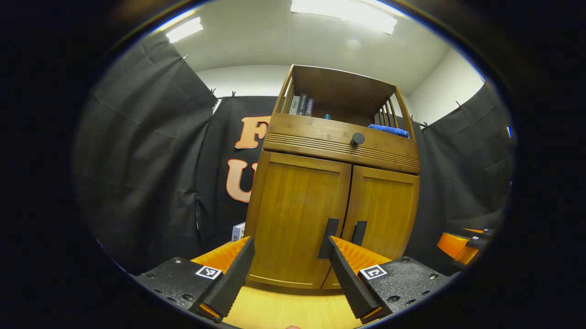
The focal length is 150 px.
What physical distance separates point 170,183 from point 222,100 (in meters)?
0.939

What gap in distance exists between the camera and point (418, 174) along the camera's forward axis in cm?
38.1

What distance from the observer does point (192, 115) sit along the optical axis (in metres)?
0.862

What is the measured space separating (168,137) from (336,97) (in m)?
1.125

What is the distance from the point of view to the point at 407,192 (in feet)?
1.223

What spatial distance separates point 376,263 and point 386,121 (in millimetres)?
888

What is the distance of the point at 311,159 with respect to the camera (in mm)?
421

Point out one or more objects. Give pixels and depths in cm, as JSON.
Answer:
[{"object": "blue cloth", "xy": [389, 130], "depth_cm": 45.6}, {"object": "round black knob", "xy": [357, 139], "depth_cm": 39.5}, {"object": "wooden shoe cabinet", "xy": [334, 201], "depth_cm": 39.3}, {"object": "small box", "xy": [238, 231], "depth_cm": 59.0}]

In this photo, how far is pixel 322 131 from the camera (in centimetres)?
44.9

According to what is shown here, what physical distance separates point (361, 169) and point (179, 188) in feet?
3.485

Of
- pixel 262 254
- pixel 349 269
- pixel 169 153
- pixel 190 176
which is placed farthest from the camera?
pixel 190 176

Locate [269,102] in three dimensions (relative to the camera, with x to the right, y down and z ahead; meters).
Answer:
(-0.183, -0.614, 1.102)

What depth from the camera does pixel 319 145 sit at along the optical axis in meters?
0.433

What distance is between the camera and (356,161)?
1.350 ft

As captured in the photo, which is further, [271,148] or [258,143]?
[258,143]

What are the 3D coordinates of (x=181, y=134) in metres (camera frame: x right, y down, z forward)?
(-0.761, -0.258, 0.779)

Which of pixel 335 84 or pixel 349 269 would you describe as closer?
pixel 349 269

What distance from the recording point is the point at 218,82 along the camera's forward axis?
65.14 inches
